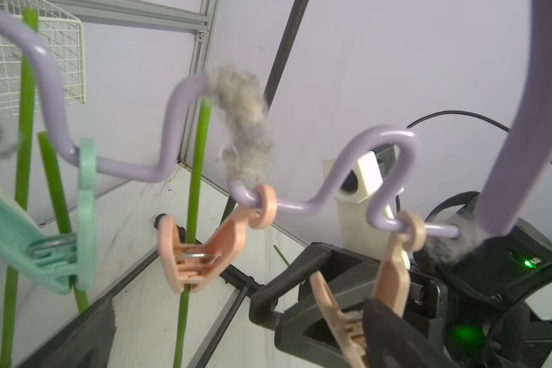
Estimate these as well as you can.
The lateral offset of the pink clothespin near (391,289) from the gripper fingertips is 63mm to the right.
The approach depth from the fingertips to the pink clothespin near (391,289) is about 10mm.
